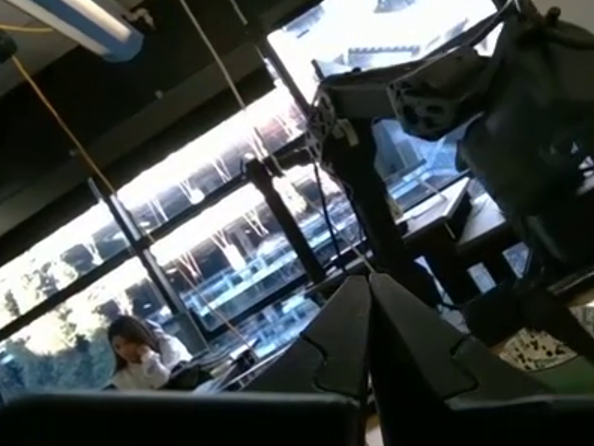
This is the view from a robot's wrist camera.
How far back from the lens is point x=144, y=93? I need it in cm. Approximately 324.8 cm.
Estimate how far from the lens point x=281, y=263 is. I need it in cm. About 330.6 cm.
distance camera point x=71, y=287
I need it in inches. Somewhere near 135.8 in.
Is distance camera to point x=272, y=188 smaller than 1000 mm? No.
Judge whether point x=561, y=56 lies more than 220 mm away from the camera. Yes.
